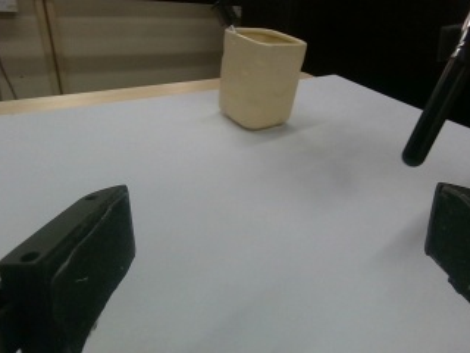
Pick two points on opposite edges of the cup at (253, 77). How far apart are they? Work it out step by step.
Physical size ≈ 9.6 cm
Edge pixels: (220, 71), (295, 86)
Size in the image = √((295 - 220)² + (86 - 71)²) = 76 px
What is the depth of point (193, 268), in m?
0.22
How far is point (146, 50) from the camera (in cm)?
152.6
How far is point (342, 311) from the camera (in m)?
0.21
